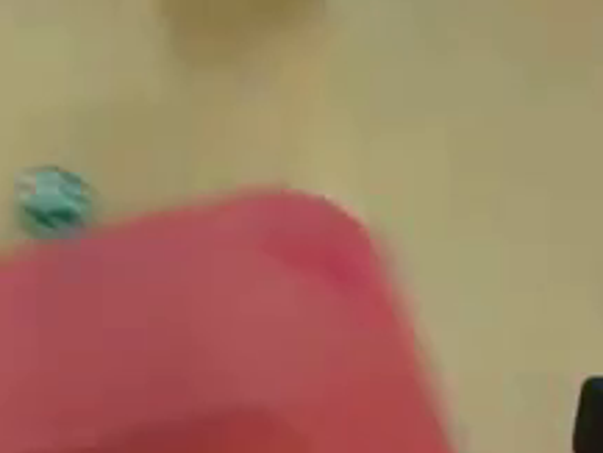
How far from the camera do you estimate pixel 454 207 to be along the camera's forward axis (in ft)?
0.809

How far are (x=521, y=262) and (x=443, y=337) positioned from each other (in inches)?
1.16

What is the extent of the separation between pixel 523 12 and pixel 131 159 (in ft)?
0.412

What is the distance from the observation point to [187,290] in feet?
0.749

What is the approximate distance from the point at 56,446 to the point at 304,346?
0.065 m

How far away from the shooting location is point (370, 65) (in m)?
0.273

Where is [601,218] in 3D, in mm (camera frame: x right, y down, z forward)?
(75, -2, 245)

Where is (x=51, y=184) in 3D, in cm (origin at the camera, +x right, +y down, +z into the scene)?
(-7.1, -1.2, 24.7)

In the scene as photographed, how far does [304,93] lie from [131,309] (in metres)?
0.085

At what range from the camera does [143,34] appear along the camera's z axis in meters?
0.281

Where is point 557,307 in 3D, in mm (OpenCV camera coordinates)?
(61, 20, 231)

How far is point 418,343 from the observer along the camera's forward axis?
22.4 centimetres

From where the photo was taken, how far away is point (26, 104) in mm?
266

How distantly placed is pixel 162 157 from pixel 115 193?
0.018 m

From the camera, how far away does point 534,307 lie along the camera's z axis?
23.0 centimetres

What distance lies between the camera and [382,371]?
0.220 meters

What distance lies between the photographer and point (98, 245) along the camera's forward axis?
235 mm
